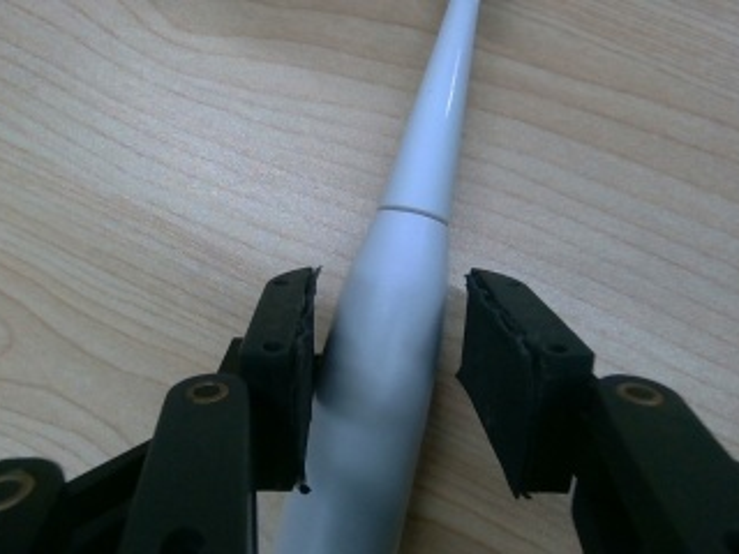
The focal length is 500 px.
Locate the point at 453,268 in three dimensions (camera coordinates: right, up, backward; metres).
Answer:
(0.020, 0.002, -0.121)

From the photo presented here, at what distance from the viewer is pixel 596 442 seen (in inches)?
2.63

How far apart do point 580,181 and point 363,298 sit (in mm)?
68

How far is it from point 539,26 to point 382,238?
77mm

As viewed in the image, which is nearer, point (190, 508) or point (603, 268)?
point (190, 508)

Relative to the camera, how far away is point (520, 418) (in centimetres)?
7.5

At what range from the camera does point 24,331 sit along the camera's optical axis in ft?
0.407

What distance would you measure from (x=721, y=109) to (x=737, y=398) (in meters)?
0.067

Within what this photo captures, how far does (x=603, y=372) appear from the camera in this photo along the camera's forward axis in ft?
0.382

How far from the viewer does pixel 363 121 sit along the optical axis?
0.415ft

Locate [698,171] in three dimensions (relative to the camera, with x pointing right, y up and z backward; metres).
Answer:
(0.077, 0.025, -0.121)

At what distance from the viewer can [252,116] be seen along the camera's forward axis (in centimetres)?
12.8

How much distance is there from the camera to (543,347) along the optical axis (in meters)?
0.071

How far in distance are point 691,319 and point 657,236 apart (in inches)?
0.80

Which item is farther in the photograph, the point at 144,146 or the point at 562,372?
the point at 144,146

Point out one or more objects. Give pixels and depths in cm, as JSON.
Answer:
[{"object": "slim handle", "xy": [430, 151], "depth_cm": 11.0}]

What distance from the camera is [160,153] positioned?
12.8 cm

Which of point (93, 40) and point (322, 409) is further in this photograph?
point (93, 40)
